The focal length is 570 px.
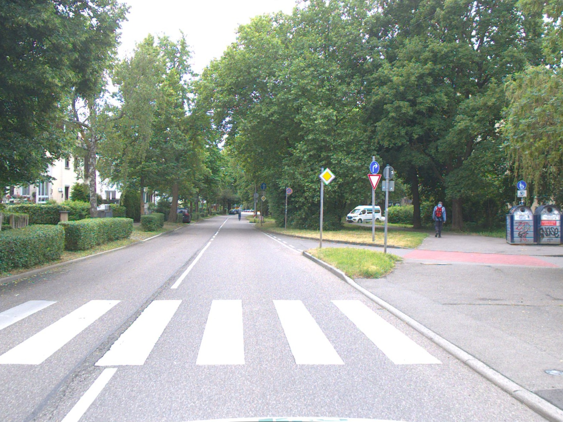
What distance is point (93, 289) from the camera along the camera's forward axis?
10.7 meters

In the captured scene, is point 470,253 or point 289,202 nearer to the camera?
point 470,253

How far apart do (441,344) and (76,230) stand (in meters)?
14.6

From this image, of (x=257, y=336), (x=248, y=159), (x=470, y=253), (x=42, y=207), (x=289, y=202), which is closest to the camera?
(x=257, y=336)

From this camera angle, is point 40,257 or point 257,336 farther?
point 40,257

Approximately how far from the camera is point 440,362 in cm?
602

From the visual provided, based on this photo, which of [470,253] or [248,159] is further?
[248,159]

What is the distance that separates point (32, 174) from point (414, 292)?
8936mm

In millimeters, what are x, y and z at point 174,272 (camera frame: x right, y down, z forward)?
(-2663, 1443, 14048)

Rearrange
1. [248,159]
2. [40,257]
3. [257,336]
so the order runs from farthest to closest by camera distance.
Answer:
[248,159] → [40,257] → [257,336]

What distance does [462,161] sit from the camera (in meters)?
40.3

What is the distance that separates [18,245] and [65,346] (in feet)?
22.9

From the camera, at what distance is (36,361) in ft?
18.6

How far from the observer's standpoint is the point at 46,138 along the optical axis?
13934 mm

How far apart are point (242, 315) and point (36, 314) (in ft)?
9.69

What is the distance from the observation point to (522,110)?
1501 cm

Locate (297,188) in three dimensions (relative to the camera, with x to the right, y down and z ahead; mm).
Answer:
(1164, -1539, 41289)

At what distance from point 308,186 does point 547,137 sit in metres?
24.5

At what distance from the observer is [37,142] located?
14.5m

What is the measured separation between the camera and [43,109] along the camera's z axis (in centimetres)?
1415

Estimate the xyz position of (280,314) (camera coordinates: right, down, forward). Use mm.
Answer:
(-19, 1467, 8463)

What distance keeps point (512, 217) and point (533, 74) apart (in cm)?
1092

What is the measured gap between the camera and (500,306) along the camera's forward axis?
887cm
